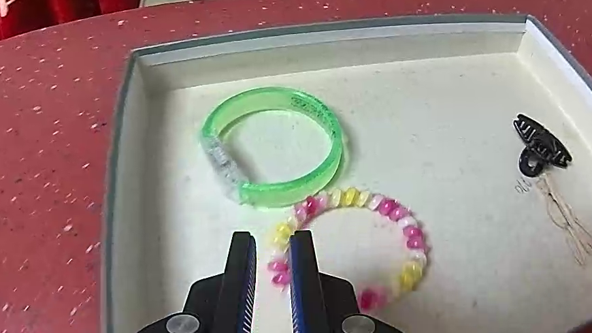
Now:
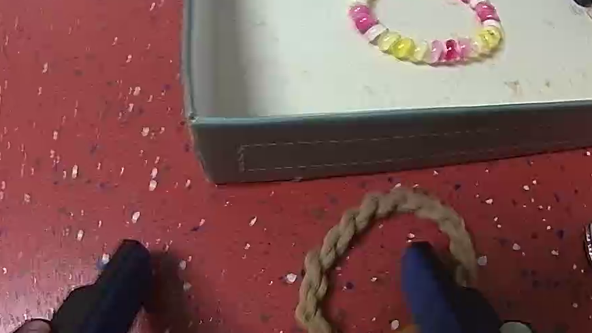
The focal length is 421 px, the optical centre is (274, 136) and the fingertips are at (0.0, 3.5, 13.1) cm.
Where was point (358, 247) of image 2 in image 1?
out of view
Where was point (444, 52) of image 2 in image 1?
[360, 304]
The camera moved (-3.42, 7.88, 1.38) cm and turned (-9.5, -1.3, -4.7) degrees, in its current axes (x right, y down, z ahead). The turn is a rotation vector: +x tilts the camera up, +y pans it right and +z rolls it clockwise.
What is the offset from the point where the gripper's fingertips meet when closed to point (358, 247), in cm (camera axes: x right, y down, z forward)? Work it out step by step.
Match in image 1: out of view, so can't triangulate
Depth ~ 12.7 cm
Right of the camera ~ 2.6 cm
Down from the camera ~ 3.5 cm
From the fingertips = (right, down, depth) - fingertips = (2.6, 3.5, 12.7) - (0.0, 3.5, 13.1) = (2.6, 0.0, -0.4) cm
Is that point where the fingertips would close? maybe
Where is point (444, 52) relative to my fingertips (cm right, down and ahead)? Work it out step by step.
Match in image 1: (360, 304)
Lens distortion: too large to triangulate
Depth ~ 15.9 cm
Right of the camera ~ 6.9 cm
Down from the camera ~ -3.4 cm
From the fingertips = (right, down, depth) - fingertips = (6.9, -3.4, 15.9) - (0.0, 3.5, 13.1) = (6.9, -6.9, 2.8) cm
Is that point where the fingertips would close? no
